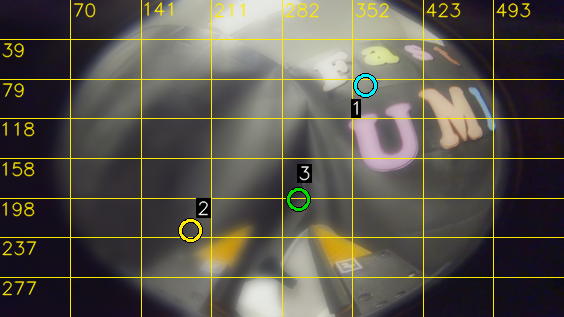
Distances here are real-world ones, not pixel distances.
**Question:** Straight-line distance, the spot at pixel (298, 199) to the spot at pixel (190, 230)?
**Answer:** 39.7 centimetres

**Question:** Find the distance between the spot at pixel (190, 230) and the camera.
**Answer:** 24.5 centimetres

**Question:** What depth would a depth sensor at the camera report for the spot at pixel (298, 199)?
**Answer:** 53.3 centimetres

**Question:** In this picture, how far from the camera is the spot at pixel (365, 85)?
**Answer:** 62.2 centimetres

